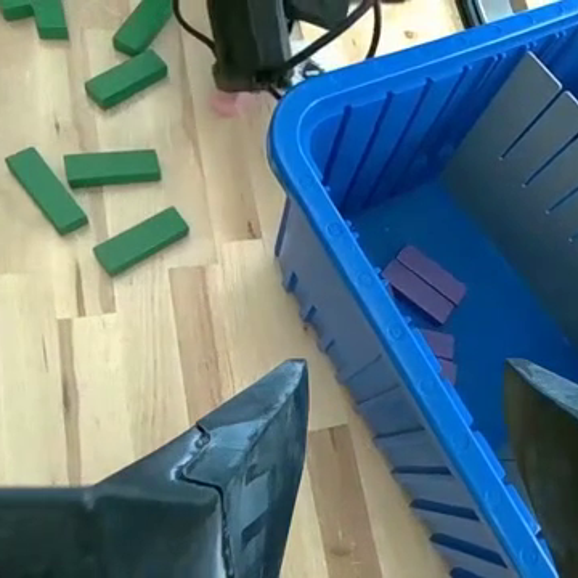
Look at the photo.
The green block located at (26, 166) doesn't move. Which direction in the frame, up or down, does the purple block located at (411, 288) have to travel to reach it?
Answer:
up
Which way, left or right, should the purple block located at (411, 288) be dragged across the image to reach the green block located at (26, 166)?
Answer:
left
